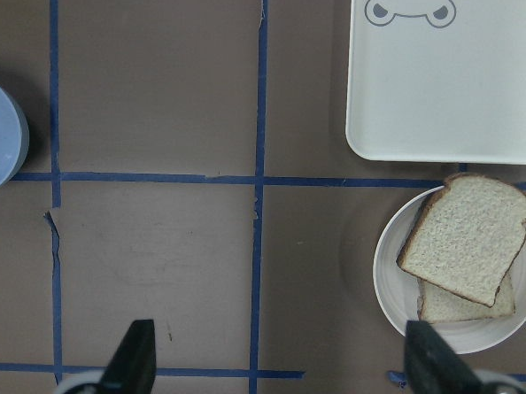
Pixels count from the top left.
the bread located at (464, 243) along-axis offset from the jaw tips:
0.293m
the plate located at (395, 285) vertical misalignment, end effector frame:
0.102m down
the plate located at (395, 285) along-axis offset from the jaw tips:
0.323m
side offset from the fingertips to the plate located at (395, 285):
0.165m to the right
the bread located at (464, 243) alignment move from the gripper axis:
0.228m to the right, then 0.042m down
